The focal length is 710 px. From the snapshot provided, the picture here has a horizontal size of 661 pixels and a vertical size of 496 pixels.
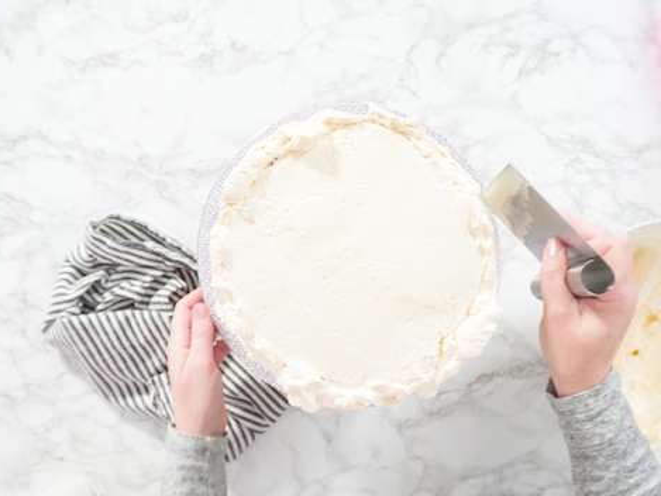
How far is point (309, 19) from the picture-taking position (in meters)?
0.91

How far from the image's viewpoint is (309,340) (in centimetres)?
69

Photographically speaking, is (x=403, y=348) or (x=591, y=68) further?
(x=591, y=68)

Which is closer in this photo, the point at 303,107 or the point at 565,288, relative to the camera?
the point at 565,288

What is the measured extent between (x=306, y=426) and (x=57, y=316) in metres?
0.33

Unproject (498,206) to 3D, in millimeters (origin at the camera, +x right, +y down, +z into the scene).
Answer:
(163, -41, 686)

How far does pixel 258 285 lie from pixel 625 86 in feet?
1.86

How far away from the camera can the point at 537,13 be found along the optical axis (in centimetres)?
92

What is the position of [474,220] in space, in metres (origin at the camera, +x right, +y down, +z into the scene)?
(0.14, -0.03, 0.69)

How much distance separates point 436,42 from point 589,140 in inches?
9.3

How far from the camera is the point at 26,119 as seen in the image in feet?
3.01

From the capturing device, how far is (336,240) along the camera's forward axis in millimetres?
689

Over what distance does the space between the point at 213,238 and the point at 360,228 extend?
5.6 inches

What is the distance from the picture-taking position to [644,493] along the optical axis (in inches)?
28.8

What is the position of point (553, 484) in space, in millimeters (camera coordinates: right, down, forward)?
(291, 308, 916)

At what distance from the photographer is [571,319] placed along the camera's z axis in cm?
68

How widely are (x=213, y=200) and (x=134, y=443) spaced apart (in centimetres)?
36

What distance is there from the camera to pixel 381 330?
69 cm

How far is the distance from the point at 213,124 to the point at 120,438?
1.35ft

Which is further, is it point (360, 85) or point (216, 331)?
point (360, 85)

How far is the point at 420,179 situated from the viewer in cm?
70
